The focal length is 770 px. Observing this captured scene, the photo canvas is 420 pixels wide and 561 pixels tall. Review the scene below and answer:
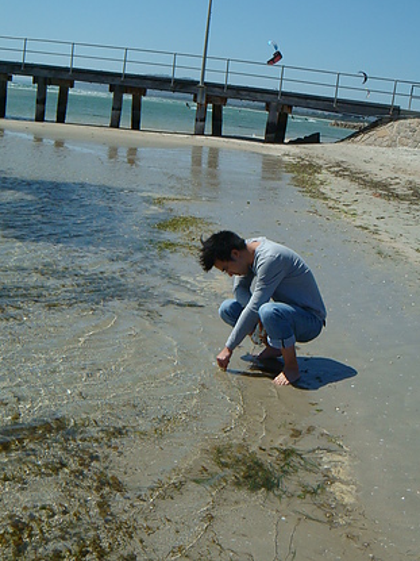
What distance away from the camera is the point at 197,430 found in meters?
4.57

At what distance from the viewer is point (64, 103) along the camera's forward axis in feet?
108

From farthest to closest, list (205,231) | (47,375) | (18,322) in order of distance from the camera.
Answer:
1. (205,231)
2. (18,322)
3. (47,375)

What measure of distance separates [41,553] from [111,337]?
111 inches

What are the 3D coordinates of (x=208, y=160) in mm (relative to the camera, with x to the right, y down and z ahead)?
(-36, -3375, 21735)

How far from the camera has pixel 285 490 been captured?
392cm

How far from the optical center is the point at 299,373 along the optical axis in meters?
5.43

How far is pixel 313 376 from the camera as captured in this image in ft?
18.3

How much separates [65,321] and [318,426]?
241 centimetres

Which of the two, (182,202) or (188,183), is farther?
(188,183)

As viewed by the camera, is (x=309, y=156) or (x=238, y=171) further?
(x=309, y=156)

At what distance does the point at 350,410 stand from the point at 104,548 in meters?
2.22

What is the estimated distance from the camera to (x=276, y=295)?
18.2 ft

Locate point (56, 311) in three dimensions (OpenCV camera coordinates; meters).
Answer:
(-1.28, 0.26, 6.43)

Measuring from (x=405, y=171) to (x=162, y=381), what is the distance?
1565 centimetres

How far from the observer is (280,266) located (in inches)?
205

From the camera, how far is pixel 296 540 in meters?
3.49

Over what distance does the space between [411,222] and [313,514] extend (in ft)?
30.4

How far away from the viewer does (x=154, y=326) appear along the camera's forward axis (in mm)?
6319

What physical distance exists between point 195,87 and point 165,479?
2882 centimetres

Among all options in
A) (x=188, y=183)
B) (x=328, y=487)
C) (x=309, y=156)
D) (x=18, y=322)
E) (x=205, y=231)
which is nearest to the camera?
(x=328, y=487)

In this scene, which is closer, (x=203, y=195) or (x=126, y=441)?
(x=126, y=441)

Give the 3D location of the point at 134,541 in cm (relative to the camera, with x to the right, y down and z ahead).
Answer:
(-33, 115, 338)
